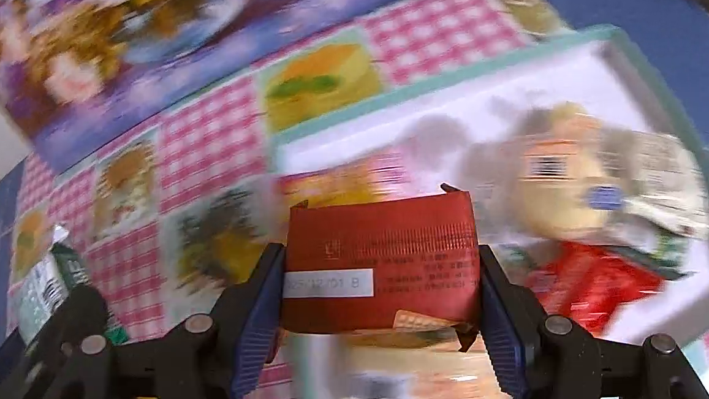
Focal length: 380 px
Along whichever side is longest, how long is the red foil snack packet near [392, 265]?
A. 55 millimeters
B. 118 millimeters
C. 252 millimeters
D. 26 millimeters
A
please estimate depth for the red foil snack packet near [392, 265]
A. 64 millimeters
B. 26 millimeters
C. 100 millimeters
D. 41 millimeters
C
